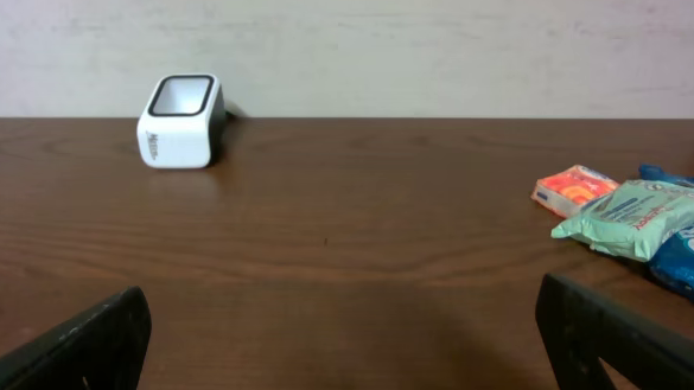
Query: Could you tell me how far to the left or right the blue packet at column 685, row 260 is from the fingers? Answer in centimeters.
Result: Just about 27.6 centimeters right.
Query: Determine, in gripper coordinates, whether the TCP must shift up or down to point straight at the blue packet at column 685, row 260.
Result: It's down in the gripper's frame.
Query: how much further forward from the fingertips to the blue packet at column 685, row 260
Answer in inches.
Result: 7.0 inches forward.
